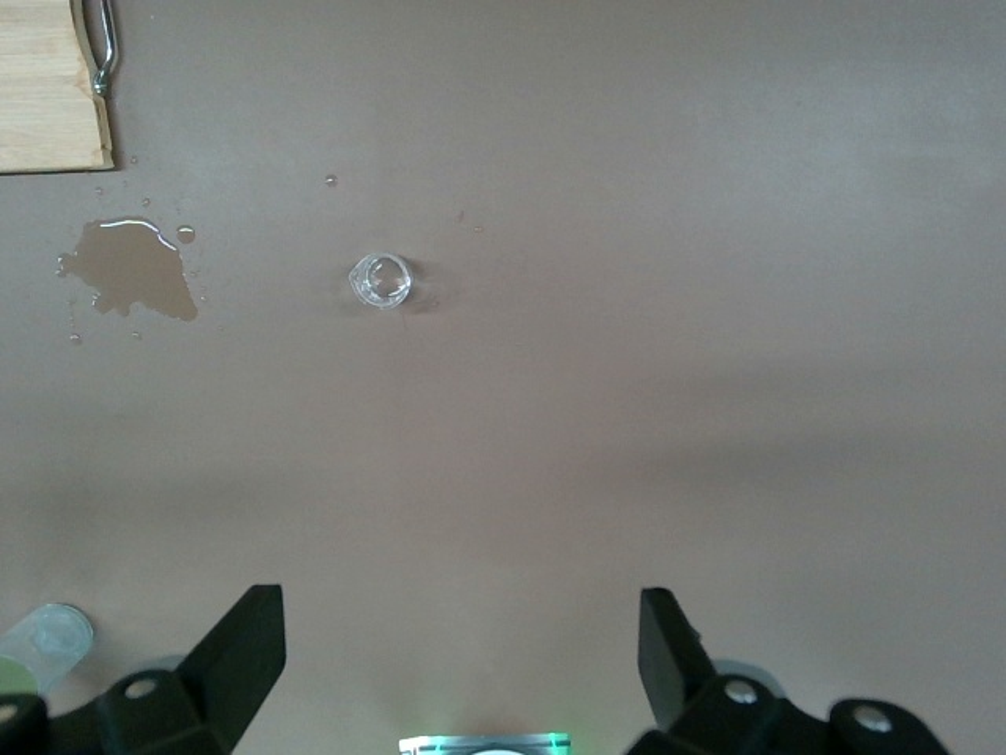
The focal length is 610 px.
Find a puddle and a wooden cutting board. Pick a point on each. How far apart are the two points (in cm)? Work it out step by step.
Puddle: pixel (123, 258), depth: about 56.9 cm
Wooden cutting board: pixel (54, 121), depth: about 52.4 cm
Offset in the image plane: about 11.4 cm
Depth offset = 56.9 - 52.4 = 4.5 cm
Distance = sqrt(offset in the image plane^2 + depth offset^2) = sqrt(11.4^2 + 4.5^2) = 12.3 cm
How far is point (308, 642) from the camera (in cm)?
66.7
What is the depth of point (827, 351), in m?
0.603
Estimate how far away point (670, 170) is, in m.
0.561
